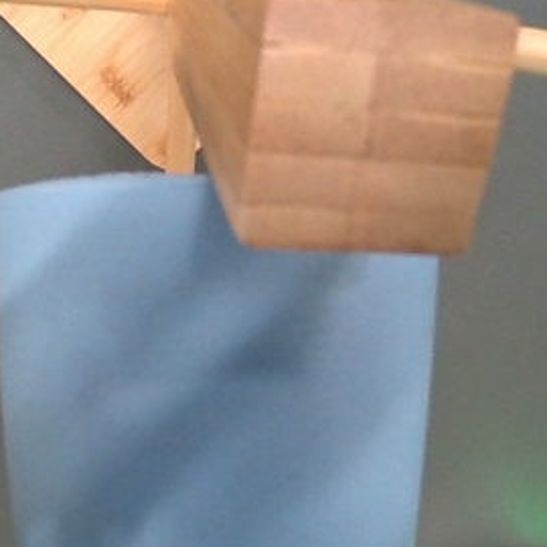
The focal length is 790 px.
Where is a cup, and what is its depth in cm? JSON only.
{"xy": [209, 513], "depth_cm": 12.1}
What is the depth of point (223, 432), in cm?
11.7
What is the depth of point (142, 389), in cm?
11.7
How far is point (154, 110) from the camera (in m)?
0.40
